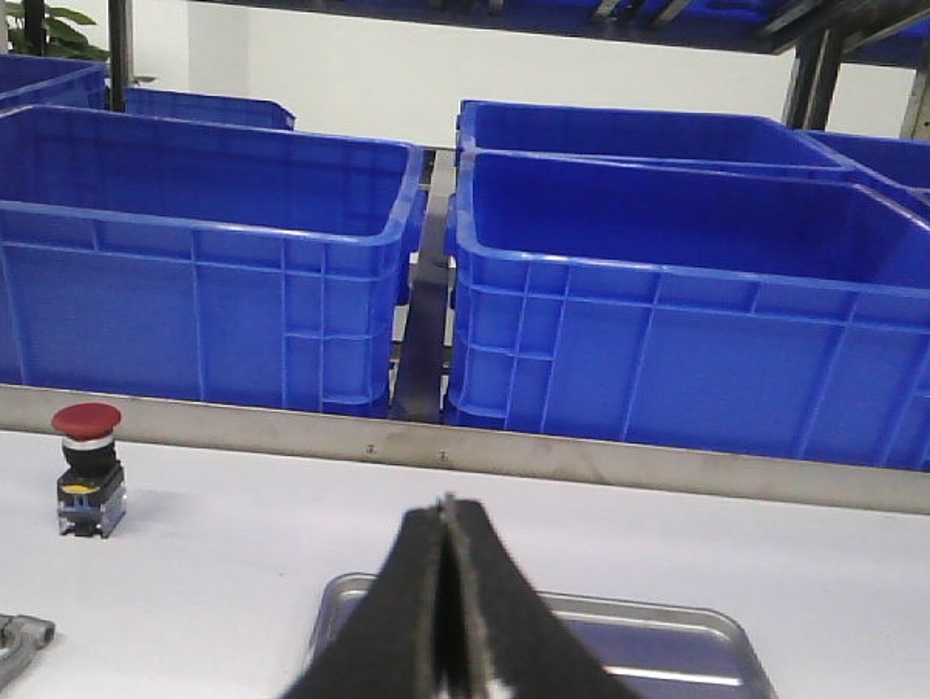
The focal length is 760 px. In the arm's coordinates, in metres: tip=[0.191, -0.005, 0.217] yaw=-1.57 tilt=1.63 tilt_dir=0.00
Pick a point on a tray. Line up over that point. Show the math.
Tray: at (688, 661)
Spot straight below the gripper: below the picture
Gap right in the picture: about 0.139 m
Gap up in the picture: about 0.239 m
Picture right, in the arm's axes = (cos(yaw), sin(yaw)) = (cos(-1.57), sin(-1.57)) = (0.001, -1.000)
Picture up, in the arm's axes = (-sin(yaw), cos(yaw)) = (1.000, 0.001)
Move = gap right * picture right + gap up * picture up = 0.139 * (0.001, -1.000) + 0.239 * (1.000, 0.001) = (0.239, -0.139) m
Target = tip + move = (0.191, -0.005) + (0.239, -0.139) = (0.430, -0.144) m
Length of the move = sqrt(0.239^2 + (-0.139)^2) = 0.276 m
Lined up before the move (within 0.02 m)? 0.276 >= 0.02, so no
